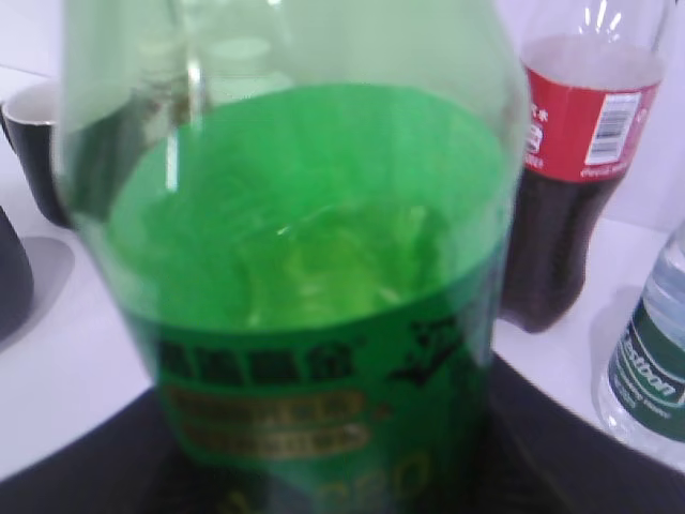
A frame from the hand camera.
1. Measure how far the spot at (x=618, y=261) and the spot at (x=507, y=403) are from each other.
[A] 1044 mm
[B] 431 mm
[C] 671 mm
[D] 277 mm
D
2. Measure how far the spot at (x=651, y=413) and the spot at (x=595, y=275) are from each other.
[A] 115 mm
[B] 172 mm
A
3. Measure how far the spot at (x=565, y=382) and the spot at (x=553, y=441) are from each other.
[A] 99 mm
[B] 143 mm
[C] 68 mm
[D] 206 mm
D
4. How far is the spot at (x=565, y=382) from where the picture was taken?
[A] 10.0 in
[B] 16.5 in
A
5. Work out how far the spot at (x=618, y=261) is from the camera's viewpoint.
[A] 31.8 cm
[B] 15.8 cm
A
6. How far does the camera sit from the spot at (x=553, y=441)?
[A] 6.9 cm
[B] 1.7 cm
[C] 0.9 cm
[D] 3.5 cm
A
